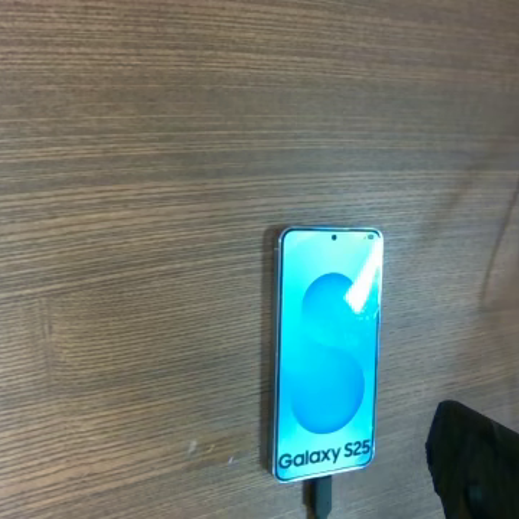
Ignoring sideways offset, the phone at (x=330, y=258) is ahead of the fingertips along the tool axis by 17.0 cm.
In the photo, the phone is found to the right of the gripper.
